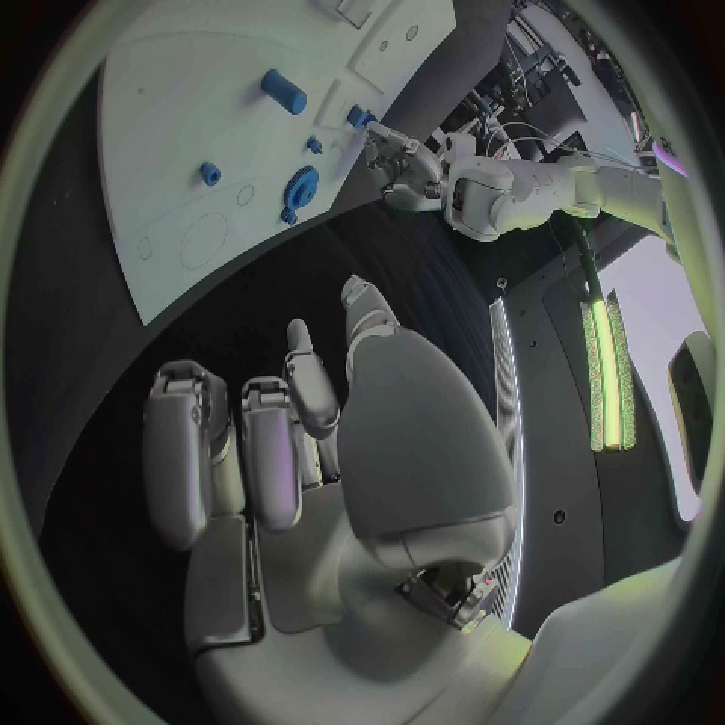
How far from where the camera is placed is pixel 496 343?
6.678ft

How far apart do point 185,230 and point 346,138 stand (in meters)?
0.251

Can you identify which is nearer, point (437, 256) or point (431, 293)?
point (431, 293)

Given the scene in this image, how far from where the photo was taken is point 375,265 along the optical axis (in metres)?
1.007

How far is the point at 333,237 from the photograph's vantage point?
2.744ft

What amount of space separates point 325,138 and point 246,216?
0.135m

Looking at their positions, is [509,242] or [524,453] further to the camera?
[509,242]

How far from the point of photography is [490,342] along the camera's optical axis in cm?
203.2

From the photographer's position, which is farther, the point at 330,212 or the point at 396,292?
the point at 396,292

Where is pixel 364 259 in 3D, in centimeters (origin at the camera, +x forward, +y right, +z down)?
(95.9, 4.0, -40.7)

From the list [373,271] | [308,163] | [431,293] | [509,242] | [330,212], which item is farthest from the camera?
[509,242]

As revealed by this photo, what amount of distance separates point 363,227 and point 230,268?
98.5cm

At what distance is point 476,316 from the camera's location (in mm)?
1985

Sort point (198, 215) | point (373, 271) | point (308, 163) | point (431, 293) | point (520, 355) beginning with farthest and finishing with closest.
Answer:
point (520, 355)
point (431, 293)
point (373, 271)
point (308, 163)
point (198, 215)

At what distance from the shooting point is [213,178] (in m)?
0.108

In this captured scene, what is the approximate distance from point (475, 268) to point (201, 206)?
119.15 inches

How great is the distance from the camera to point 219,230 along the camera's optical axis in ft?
0.598

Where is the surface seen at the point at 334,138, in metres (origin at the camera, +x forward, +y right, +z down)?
(0.222, -0.031, -0.255)

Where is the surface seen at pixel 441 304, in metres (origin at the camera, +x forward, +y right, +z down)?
(1.422, 0.636, -0.344)

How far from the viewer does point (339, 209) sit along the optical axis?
456mm

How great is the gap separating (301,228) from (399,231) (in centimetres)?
125.4

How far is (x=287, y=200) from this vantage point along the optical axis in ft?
0.793

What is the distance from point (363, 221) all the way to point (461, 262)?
1.981 meters
